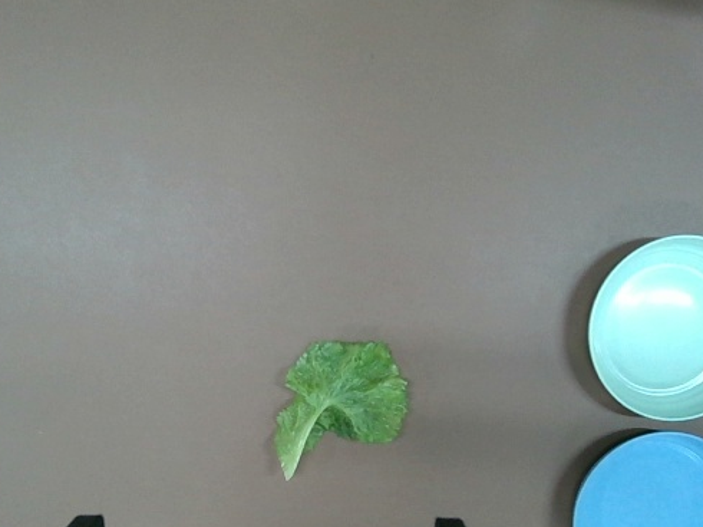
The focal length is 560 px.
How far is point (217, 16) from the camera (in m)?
0.564
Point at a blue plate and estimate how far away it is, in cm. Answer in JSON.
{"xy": [662, 509], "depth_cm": 62.6}
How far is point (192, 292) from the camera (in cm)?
59.2
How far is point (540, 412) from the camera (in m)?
0.619
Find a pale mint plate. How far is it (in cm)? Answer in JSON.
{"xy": [675, 318], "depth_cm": 60.2}
